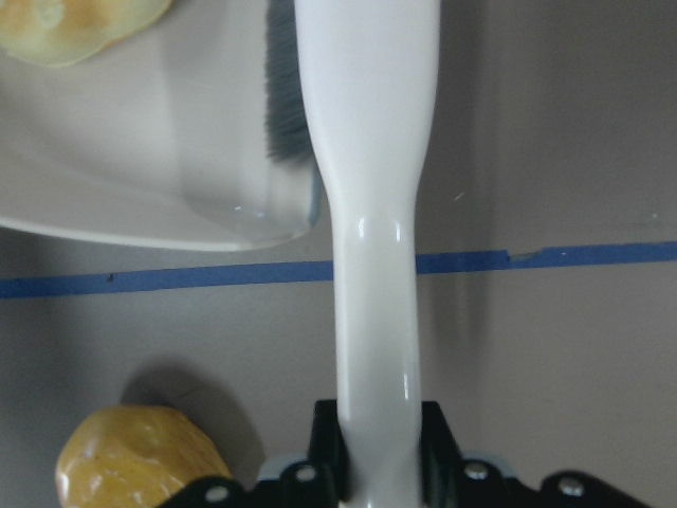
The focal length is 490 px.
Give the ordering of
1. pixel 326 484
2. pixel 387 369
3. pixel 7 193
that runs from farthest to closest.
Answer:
1. pixel 7 193
2. pixel 387 369
3. pixel 326 484

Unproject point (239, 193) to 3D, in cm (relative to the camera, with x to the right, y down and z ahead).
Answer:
(-4.7, -2.6, 21.8)

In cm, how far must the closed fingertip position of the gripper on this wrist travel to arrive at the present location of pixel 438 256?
10.3

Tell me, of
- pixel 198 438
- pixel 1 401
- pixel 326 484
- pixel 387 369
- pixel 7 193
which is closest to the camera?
pixel 326 484

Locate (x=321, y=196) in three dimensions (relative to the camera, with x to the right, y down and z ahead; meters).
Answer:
(-0.010, -0.023, 0.208)

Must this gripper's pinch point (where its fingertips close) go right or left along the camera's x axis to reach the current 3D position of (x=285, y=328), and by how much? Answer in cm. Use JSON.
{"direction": "left", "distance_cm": 4.1}

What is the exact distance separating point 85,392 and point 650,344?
0.292m

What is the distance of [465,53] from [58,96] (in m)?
0.179

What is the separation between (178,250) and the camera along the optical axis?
0.237 meters

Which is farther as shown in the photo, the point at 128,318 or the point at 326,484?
the point at 128,318

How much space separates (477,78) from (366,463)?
0.168 m

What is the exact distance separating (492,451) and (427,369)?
6.0 cm

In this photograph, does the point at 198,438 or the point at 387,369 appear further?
the point at 198,438

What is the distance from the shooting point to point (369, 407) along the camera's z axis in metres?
0.136

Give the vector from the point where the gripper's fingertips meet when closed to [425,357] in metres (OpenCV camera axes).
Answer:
(0.031, -0.006, 0.090)

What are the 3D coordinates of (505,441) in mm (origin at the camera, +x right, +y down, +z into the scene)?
(86, 102, 261)

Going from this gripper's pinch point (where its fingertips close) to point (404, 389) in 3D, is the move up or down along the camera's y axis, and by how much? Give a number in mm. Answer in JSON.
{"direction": "up", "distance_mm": 21}

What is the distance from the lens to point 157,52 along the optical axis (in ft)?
0.680

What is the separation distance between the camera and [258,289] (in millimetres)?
242

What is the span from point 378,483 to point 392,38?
0.123 meters

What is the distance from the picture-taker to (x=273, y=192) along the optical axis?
21.3 cm

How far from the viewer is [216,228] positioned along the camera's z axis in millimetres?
216

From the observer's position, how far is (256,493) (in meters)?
0.111

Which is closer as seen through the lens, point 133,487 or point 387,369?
point 387,369

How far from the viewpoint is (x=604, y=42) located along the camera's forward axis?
215mm

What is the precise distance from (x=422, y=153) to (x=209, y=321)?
0.149 m

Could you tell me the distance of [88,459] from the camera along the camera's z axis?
0.205 m
